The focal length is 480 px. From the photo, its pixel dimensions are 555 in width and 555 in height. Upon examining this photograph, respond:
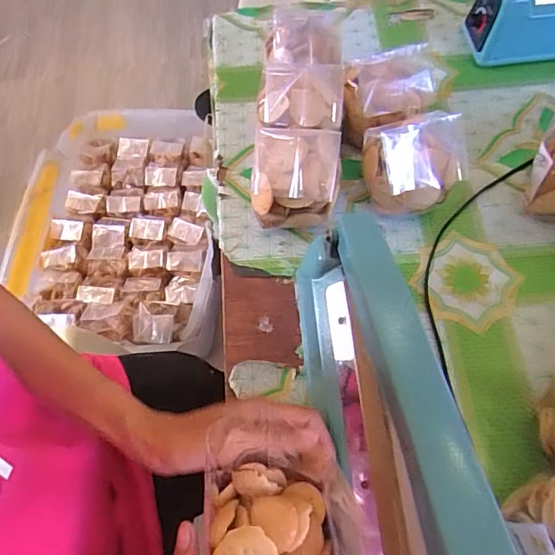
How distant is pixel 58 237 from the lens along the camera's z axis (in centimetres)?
110.0

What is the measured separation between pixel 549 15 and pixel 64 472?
651 millimetres

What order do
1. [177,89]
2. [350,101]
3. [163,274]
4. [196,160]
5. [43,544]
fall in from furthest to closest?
[177,89] > [196,160] > [163,274] > [350,101] > [43,544]

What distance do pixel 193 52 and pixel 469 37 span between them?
42.51 inches

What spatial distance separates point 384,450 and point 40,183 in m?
1.09

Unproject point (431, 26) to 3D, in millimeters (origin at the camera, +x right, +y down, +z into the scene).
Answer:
(201, -327, 622)

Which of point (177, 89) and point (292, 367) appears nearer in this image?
point (292, 367)

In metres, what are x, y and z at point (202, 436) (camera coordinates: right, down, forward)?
(-0.051, 0.108, 0.325)

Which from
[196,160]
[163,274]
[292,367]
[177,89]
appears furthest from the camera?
[177,89]

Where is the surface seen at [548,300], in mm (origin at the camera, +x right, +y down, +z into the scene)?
(260, 22, 459)

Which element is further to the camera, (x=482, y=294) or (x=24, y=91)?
(x=24, y=91)

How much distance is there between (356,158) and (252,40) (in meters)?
0.25

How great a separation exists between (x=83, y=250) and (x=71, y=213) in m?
0.10

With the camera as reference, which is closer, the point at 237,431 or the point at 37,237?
the point at 237,431

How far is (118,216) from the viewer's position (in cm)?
114.0

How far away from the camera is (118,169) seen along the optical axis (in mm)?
1205

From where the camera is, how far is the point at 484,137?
1.787ft

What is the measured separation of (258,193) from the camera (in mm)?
459

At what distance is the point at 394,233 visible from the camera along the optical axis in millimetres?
494

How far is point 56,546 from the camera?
30.7 centimetres

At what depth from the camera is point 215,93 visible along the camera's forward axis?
608 mm

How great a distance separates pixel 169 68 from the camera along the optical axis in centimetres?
148.6

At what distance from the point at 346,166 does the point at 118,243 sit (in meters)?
0.73
